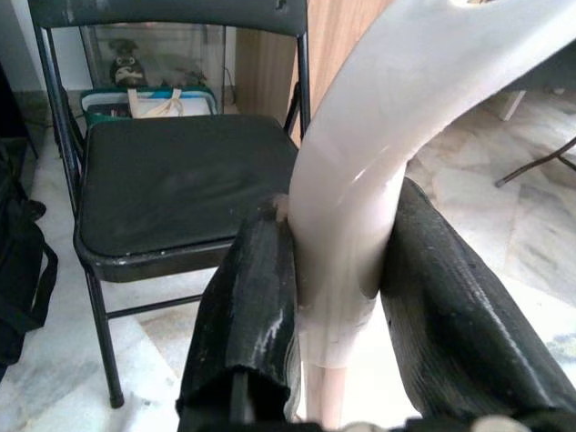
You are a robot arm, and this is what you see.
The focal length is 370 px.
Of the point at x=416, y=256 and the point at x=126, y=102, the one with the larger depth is the point at x=126, y=102.
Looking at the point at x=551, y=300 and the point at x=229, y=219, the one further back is the point at x=551, y=300.
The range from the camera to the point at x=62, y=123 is 22.1 inches.
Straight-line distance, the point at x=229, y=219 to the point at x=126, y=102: 28.7 inches.
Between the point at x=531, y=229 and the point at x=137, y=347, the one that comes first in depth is the point at x=137, y=347.
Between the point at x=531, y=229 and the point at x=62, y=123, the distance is 55.1 inches.
